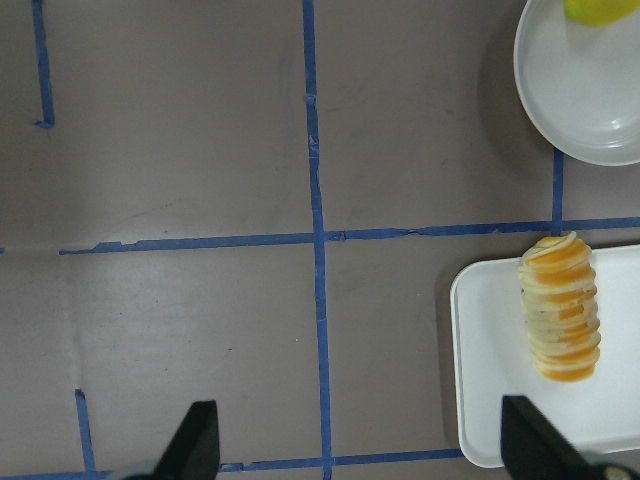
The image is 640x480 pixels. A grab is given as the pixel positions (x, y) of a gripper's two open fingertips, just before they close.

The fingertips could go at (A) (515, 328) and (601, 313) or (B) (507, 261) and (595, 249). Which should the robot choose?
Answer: A

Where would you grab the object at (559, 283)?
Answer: [[514, 318], [597, 296]]

